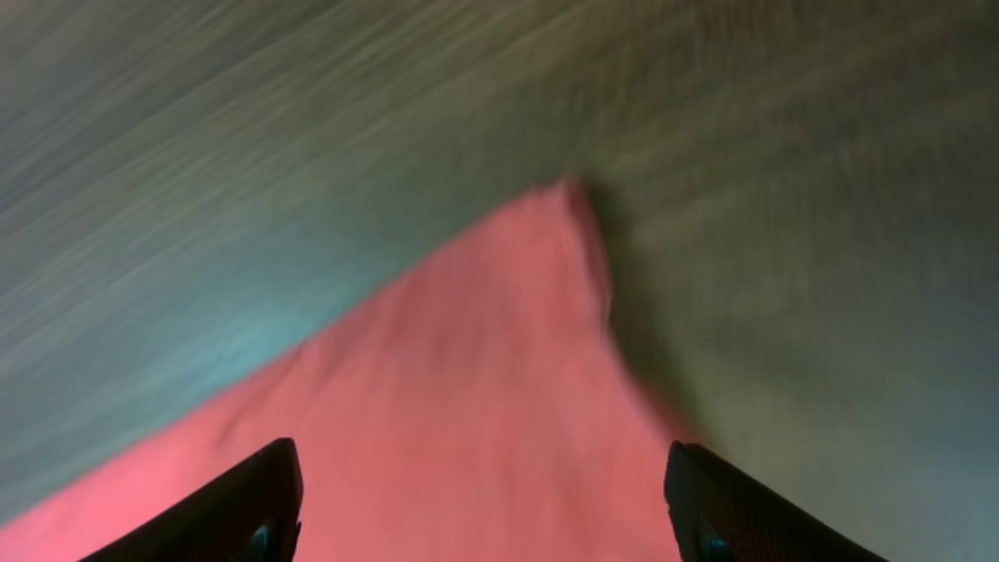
### how far forward must the claw go to be level with the red fabric located at (456, 405)
Report lengths in meters. Roughly is fine. Reply in plain English.
Approximately 0.07 m.

### gripper has to go left to reach the red fabric located at (456, 405)? True or false?
True

